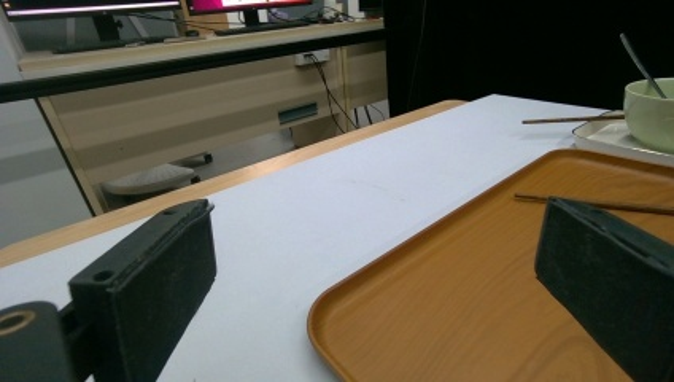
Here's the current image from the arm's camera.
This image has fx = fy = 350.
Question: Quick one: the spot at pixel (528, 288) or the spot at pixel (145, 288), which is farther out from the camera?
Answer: The spot at pixel (528, 288)

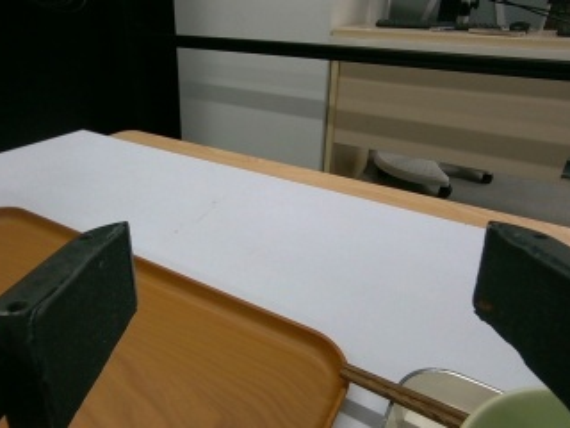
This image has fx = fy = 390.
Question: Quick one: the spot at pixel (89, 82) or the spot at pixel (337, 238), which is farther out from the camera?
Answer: The spot at pixel (89, 82)

